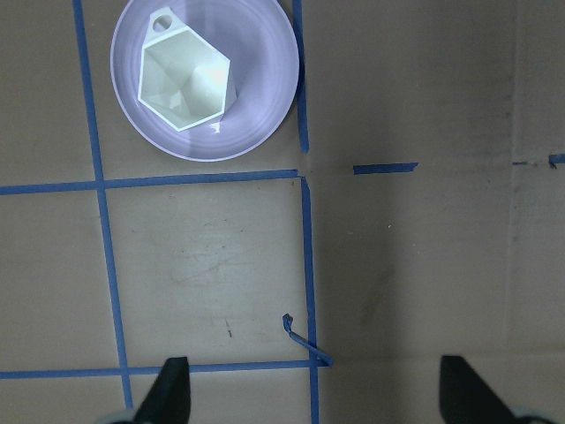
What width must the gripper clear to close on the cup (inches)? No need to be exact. 3
